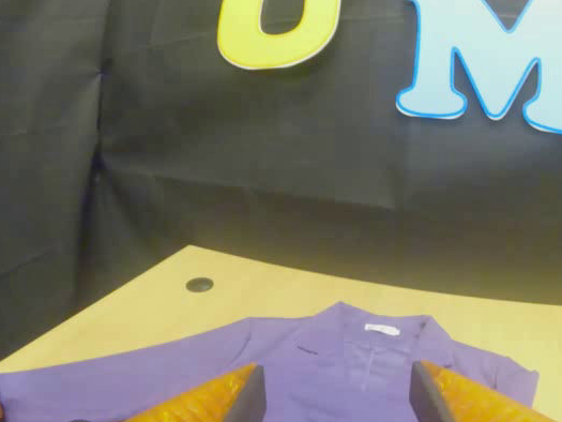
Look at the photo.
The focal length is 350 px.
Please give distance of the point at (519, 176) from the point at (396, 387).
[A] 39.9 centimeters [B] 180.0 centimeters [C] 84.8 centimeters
[A]

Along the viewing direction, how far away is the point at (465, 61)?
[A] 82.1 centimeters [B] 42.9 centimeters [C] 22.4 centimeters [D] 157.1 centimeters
[B]

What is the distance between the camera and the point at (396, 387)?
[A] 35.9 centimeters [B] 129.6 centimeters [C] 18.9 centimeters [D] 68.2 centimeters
[A]

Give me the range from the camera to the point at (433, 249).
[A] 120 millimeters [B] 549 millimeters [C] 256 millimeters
[B]

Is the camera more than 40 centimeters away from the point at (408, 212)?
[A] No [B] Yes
[B]

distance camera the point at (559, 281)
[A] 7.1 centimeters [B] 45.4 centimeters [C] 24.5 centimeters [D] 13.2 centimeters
[B]

